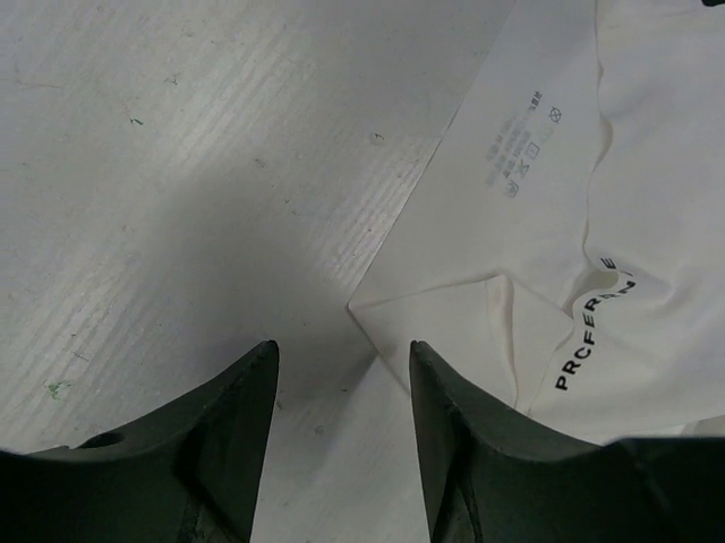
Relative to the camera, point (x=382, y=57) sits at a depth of 14.6 centimeters.
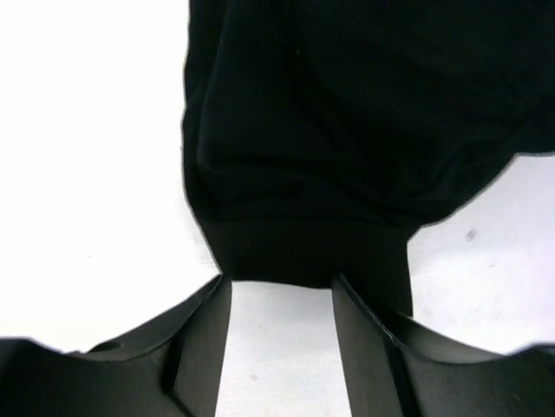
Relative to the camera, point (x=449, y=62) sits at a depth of 11.7 centimeters.
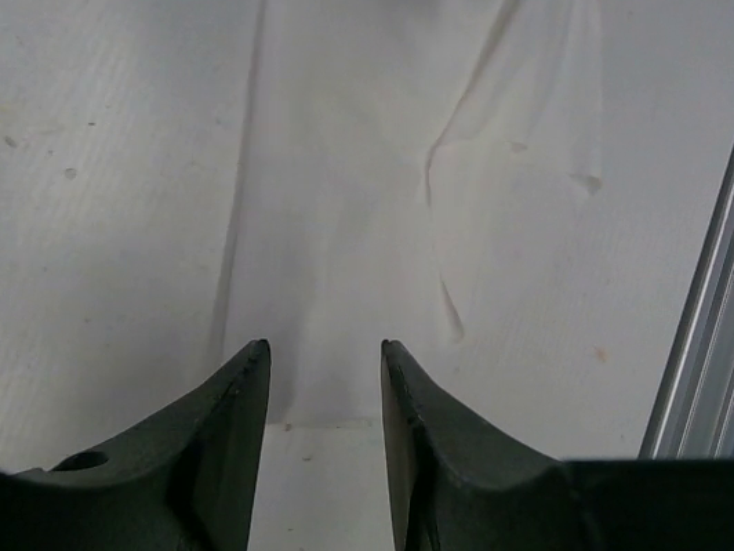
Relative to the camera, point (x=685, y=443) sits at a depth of 29.0 centimeters.
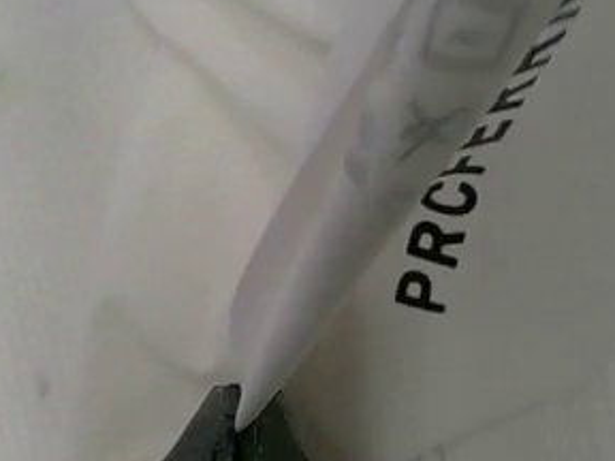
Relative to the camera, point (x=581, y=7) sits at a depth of 14.4 centimeters.
